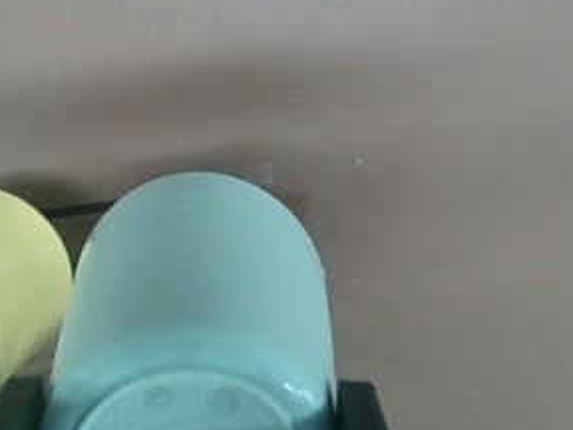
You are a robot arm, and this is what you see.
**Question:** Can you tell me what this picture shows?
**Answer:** A cup lies close to the camera between dark gripper tips on a plain surface, with part of another rounded object at the left edge.

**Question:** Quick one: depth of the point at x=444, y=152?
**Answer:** 38.5 centimetres.

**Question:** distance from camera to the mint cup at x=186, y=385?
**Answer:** 13.8 centimetres.

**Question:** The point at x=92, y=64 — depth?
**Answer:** 36.6 centimetres.

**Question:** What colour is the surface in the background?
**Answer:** Greyish brown

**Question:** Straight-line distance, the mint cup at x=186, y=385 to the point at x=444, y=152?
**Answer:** 27.2 centimetres.

